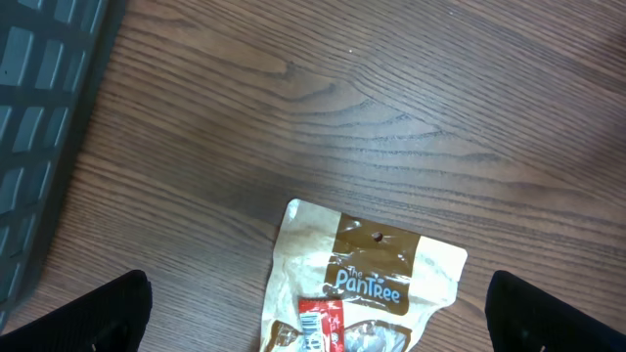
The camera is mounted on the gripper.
Q: Let me know the depth of the spot at pixel column 195, row 222. Measure in metres. Answer in a sentence.
A: The range from the camera to the spot at pixel column 195, row 222 is 0.256 metres.
Q: Compute the depth of the spot at pixel column 394, row 71 in camera coordinates. Measure in metres. Answer in a sentence.
A: The spot at pixel column 394, row 71 sits 0.245 metres from the camera.
Q: Report the depth value at the spot at pixel column 24, row 231. Measure in metres. Answer in a sentence.
A: Measured from the camera, the spot at pixel column 24, row 231 is 0.200 metres away.
Q: distance camera the spot at pixel column 544, row 285
Measure in metres. Answer in a sentence.
A: Measured from the camera, the spot at pixel column 544, row 285 is 0.280 metres away.
